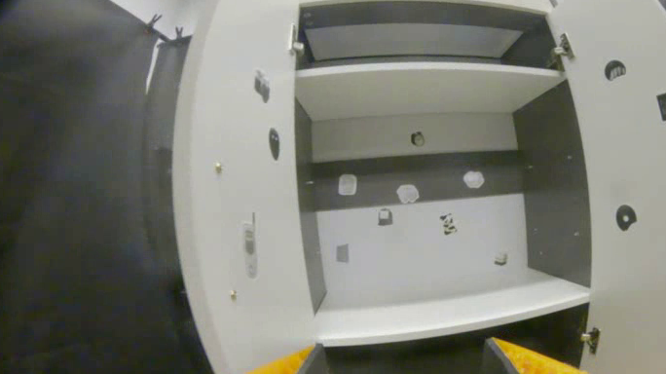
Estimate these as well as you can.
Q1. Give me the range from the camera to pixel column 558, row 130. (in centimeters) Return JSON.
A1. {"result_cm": 45.3}

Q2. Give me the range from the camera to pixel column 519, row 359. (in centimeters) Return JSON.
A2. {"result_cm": 9.7}

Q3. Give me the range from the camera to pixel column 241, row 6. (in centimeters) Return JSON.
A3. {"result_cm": 22.1}

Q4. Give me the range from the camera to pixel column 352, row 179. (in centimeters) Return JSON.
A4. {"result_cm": 66.1}

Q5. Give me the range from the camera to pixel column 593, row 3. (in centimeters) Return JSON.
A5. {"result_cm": 26.4}

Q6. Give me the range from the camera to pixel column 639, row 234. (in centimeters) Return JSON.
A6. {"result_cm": 25.2}

